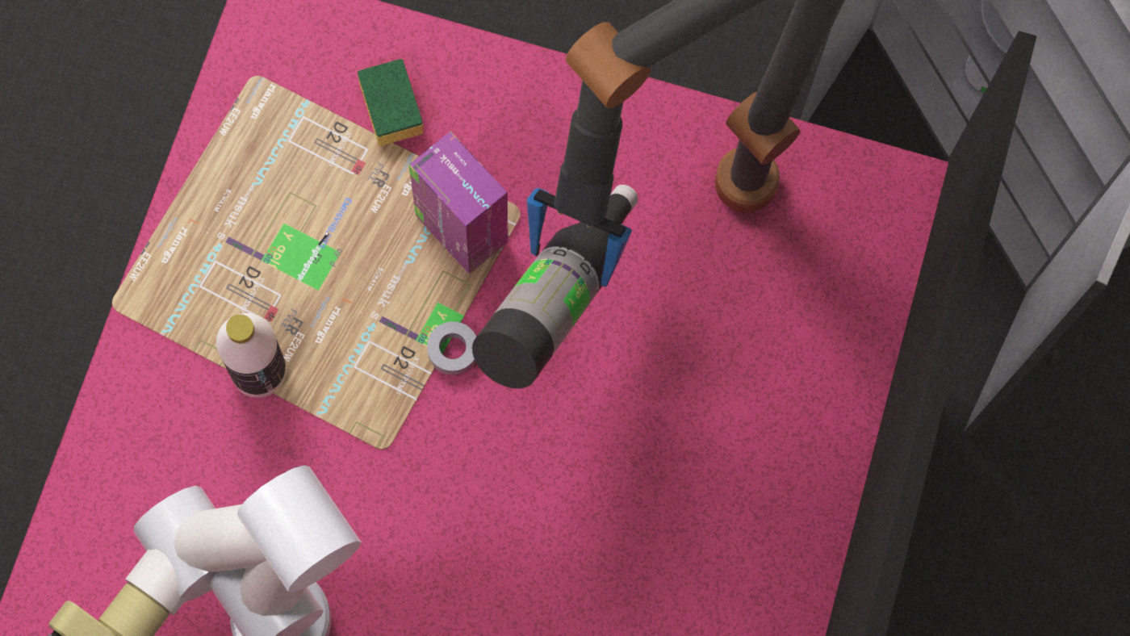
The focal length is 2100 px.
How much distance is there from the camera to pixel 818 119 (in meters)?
3.424

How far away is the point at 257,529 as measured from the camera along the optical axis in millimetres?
2029

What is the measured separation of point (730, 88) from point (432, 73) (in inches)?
37.71

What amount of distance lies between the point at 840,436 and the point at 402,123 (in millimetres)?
641

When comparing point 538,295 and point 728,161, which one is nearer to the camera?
point 538,295

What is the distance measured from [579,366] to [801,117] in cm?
95.9

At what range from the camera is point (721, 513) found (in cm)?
243.6

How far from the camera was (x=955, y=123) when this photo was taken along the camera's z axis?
341.4 cm

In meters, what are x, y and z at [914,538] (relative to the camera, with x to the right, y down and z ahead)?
(0.536, 0.339, 3.230)

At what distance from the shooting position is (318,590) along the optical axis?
236.5 centimetres

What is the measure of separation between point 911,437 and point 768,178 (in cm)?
50.2

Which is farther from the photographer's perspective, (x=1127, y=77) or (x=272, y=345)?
(x=1127, y=77)

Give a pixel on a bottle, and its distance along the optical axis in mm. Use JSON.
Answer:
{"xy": [547, 300], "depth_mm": 2204}

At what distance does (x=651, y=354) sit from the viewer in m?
2.489

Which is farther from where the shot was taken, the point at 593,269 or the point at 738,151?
the point at 738,151

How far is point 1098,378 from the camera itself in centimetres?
331.0

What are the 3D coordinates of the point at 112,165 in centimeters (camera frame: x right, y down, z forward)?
(-72.6, -24.5, 337.4)

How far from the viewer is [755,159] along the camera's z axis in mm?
2412
